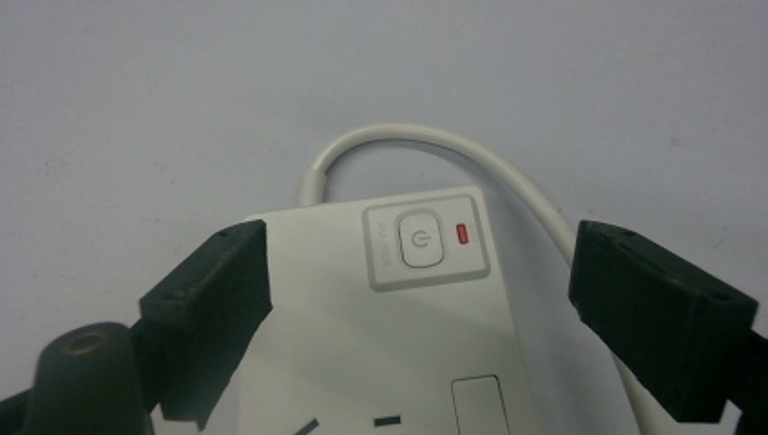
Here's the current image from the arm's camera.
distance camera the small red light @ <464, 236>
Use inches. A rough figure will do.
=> Around 5 in.
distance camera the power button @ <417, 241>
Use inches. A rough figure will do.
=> Around 5 in.
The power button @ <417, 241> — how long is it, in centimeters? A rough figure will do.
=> I'd put the power button @ <417, 241> at 2 cm.
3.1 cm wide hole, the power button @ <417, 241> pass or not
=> yes
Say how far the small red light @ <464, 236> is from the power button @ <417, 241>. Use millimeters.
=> Looks like 15 mm.
